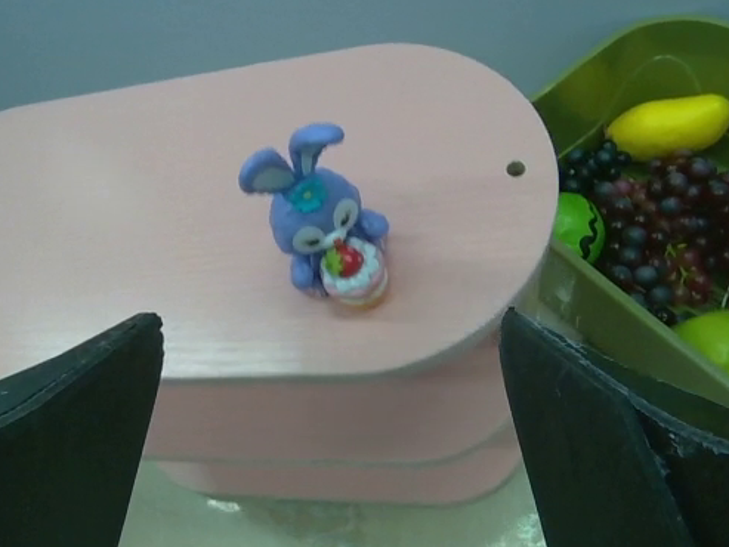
Is the shelf at pixel 71,246 less than 0.6 m away from where the picture was taken? Return a boolean.
=> true
Is the green bin at pixel 618,46 less than 0.79 m away from where the picture was taken? Return a boolean.
=> true
Is point 247,453 less than 0.2 m away from where the picture was taken? Return a boolean.
=> false
Is point 234,422 less than 0.81 m away from where the picture was taken? Return a boolean.
=> true
